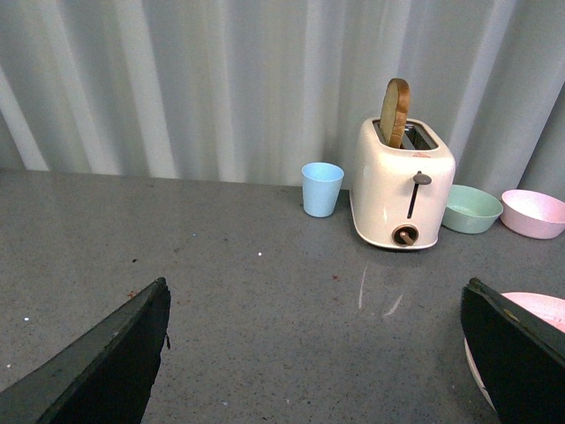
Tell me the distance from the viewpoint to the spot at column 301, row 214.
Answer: about 26.7 inches
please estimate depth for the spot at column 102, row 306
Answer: about 18.2 inches
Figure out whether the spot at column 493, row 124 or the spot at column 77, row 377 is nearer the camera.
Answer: the spot at column 77, row 377
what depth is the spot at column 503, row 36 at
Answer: about 23.8 inches
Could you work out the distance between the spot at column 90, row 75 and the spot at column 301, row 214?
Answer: about 19.5 inches
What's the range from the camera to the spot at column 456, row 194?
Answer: about 28.1 inches
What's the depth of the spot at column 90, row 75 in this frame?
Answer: about 27.0 inches
